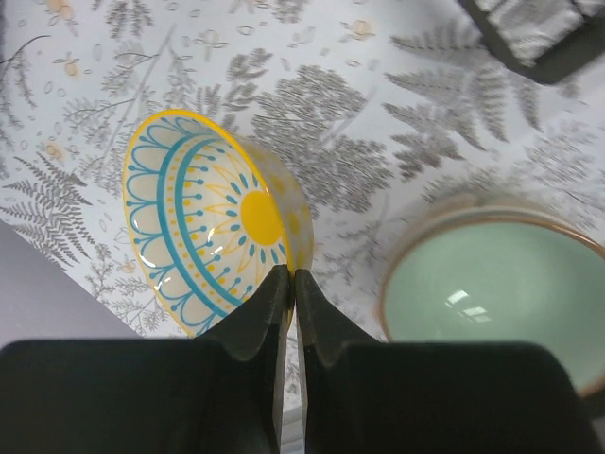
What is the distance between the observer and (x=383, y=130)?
0.778ft

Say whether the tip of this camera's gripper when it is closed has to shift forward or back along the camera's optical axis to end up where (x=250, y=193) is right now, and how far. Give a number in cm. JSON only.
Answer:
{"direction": "forward", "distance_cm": 4.8}

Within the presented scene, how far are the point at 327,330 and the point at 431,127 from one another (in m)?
0.186

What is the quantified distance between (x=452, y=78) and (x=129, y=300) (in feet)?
1.169

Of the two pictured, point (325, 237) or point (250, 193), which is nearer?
point (250, 193)

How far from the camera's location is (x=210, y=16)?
0.746ft

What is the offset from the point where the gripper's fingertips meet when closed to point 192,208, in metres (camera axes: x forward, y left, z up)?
(0.056, 0.055, 0.030)

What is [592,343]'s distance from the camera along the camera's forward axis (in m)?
0.194

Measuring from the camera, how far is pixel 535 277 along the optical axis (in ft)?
0.693

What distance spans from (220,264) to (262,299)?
0.106m

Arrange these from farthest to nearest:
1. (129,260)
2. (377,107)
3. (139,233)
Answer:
1. (129,260)
2. (377,107)
3. (139,233)

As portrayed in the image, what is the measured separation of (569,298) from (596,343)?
25mm

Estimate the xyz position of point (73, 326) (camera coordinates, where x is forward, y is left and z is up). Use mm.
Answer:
(403, 243, -106)

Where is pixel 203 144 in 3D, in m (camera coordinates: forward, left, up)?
(0.188, 0.046, 0.044)

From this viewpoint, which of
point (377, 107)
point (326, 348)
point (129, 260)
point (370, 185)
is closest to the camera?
point (326, 348)

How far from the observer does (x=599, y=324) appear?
0.188 metres

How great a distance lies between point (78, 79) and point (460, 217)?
10.96 inches

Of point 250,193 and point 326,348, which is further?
point 250,193

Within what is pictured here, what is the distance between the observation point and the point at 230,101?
0.827 ft

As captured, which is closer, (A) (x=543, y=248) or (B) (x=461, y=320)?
(A) (x=543, y=248)

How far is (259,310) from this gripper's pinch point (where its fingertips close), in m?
0.053

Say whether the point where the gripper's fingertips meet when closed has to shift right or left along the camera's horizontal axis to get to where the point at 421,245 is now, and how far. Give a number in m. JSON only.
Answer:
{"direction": "right", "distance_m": 0.069}

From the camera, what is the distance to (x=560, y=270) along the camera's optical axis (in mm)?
196

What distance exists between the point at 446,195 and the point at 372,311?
119 millimetres

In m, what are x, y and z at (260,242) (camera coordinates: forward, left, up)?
(0.200, 0.019, -0.007)

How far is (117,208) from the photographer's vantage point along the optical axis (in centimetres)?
32.6

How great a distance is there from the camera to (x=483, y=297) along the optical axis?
0.757 feet
